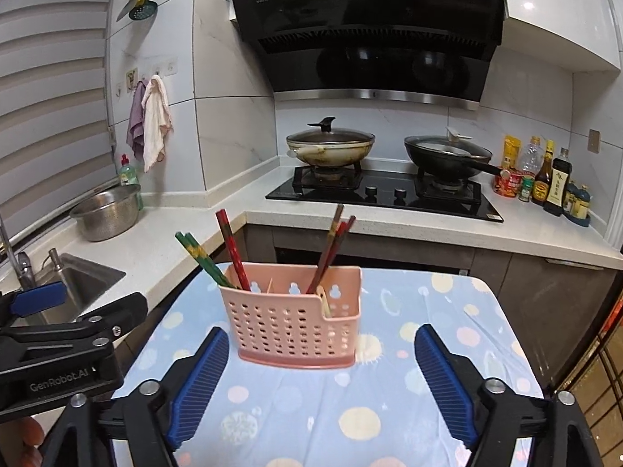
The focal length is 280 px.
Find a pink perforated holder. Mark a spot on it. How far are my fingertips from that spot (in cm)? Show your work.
Where the fingertips would meet: at (324, 334), depth ≈ 12.9 cm
Pink perforated holder: at (279, 327), depth ≈ 35.6 cm
Ahead = object depth - fingertip depth = 35.6 - 12.9 = 22.7 cm
Right of the fingertips ≈ -5.7 cm
Down from the fingertips ≈ 5.6 cm
Total distance = √(ahead² + right² + down²) = √(22.7² + (-5.7)² + 5.6²) = 24.1 cm
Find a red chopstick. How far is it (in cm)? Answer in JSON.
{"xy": [221, 216], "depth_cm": 35.7}
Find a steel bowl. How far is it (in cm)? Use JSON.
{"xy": [109, 212], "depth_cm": 64.1}
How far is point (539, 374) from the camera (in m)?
0.854
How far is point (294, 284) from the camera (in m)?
0.394
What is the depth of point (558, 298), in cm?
66.2
